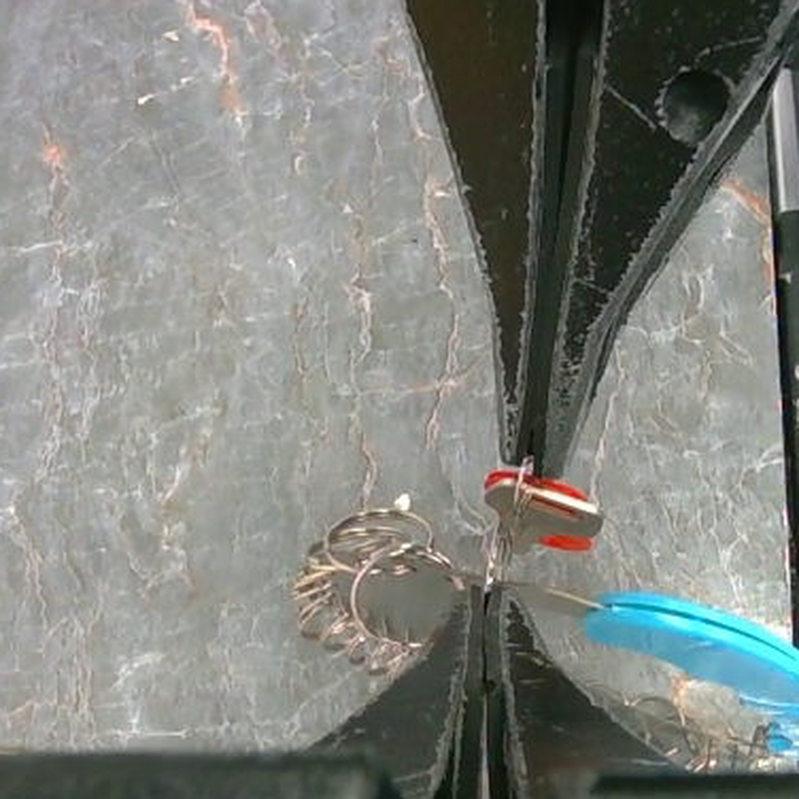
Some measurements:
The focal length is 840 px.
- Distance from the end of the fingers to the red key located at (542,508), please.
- 0.020 metres
